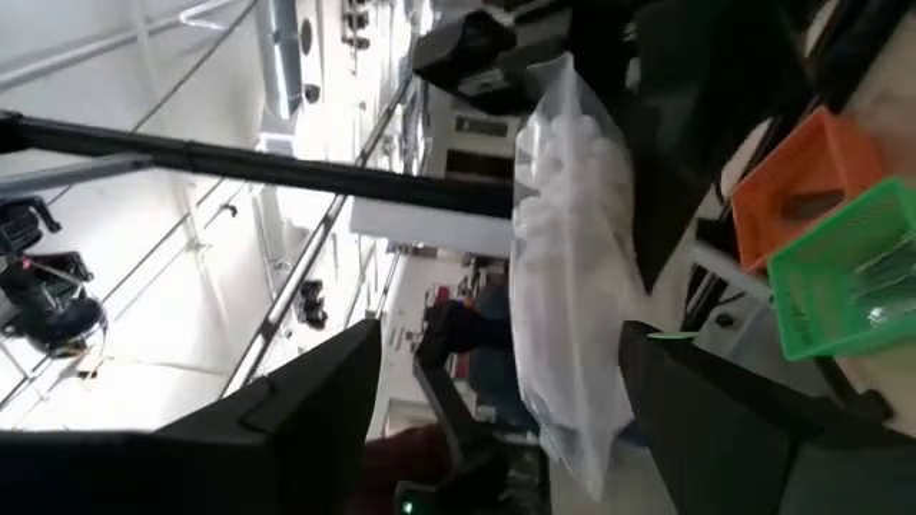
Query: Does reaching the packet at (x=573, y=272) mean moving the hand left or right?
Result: Right
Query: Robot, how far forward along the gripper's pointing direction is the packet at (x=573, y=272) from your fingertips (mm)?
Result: Roughly 18 millimetres
